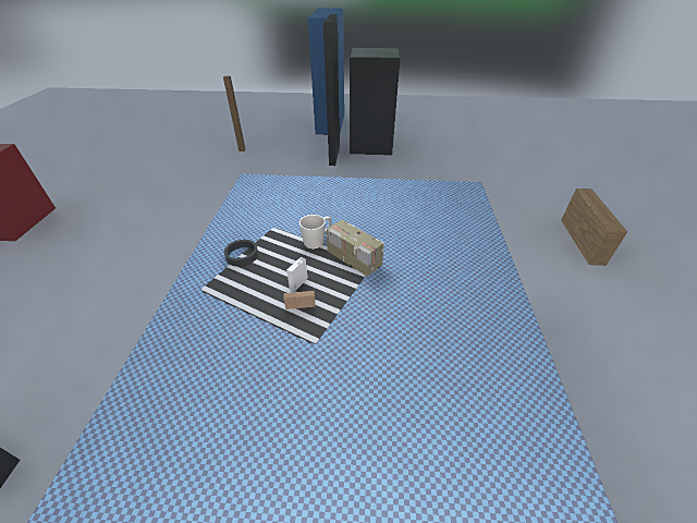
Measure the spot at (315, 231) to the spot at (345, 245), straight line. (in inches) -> 4.1
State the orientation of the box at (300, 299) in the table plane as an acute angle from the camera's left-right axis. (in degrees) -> 7
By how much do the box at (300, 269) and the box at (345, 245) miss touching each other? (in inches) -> 4.6
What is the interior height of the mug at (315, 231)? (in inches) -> 2.8
